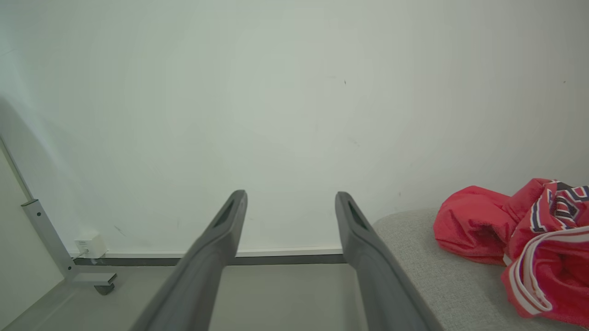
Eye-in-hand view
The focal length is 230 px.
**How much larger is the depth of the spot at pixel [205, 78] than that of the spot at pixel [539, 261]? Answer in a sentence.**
It's 0.409 m deeper.

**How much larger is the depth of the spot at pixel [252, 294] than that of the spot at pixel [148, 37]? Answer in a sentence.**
It's 0.143 m deeper.

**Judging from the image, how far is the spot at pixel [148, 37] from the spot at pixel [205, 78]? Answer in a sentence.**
They're about 0.182 m apart.

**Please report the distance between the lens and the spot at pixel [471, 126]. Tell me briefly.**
0.580 m or so.

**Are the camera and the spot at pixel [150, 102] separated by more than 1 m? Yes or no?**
no

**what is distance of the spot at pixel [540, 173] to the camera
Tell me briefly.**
About 0.600 m.

